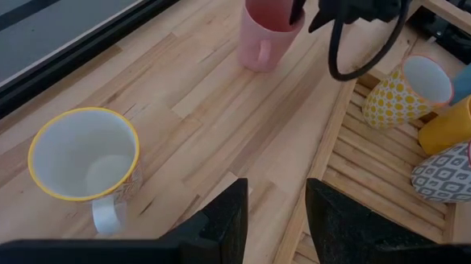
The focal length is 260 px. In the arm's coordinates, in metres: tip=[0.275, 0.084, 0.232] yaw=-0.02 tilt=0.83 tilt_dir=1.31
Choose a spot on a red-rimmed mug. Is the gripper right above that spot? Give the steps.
Red-rimmed mug: at (464, 174)
Where the gripper would land: (217, 246)
Gap right in the picture ≈ 0.303 m
Gap up in the picture ≈ 0.084 m
Picture right, in the arm's axes = (cos(yaw), sin(yaw)) = (cos(-0.02), sin(-0.02)) = (1.000, -0.020)
Picture up, in the arm's axes = (-sin(yaw), cos(yaw)) = (0.020, 1.000)
Move = gap right × picture right + gap up × picture up = 0.303 × (1.000, -0.020) + 0.084 × (0.020, 1.000) = (0.305, 0.078) m
New position = tip + move = (0.275, 0.084) + (0.305, 0.078) = (0.580, 0.162) m
Distance to move = √(0.305² + 0.078²) = 0.315 m
Lined up (within 0.02 m)? 0.315 ≥ 0.02, so no
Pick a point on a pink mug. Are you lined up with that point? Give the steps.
Pink mug: at (267, 31)
Where the gripper would land: (217, 246)
Gap right in the picture ≈ 0.037 m
Gap up in the picture ≈ 0.257 m
Picture right, in the arm's axes = (cos(yaw), sin(yaw)) = (cos(-0.02), sin(-0.02)) = (1.000, -0.020)
Picture up, in the arm's axes = (-sin(yaw), cos(yaw)) = (0.020, 1.000)
Move = gap right × picture right + gap up × picture up = 0.037 × (1.000, -0.020) + 0.257 × (0.020, 1.000) = (0.042, 0.256) m
New position = tip + move = (0.275, 0.084) + (0.042, 0.256) = (0.317, 0.340) m
Distance to move = √(0.042² + 0.256²) = 0.259 m
Lined up (within 0.02 m)? 0.259 ≥ 0.02, so no
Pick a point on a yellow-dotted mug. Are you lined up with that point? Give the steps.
Yellow-dotted mug: at (393, 111)
Where the gripper would land: (217, 246)
Gap right in the picture ≈ 0.241 m
Gap up in the picture ≈ 0.188 m
Picture right, in the arm's axes = (cos(yaw), sin(yaw)) = (cos(-0.02), sin(-0.02)) = (1.000, -0.020)
Picture up, in the arm's axes = (-sin(yaw), cos(yaw)) = (0.020, 1.000)
Move = gap right × picture right + gap up × picture up = 0.241 × (1.000, -0.020) + 0.188 × (0.020, 1.000) = (0.245, 0.183) m
New position = tip + move = (0.275, 0.084) + (0.245, 0.183) = (0.520, 0.267) m
Distance to move = √(0.245² + 0.183²) = 0.306 m
Lined up (within 0.02 m)? 0.306 ≥ 0.02, so no
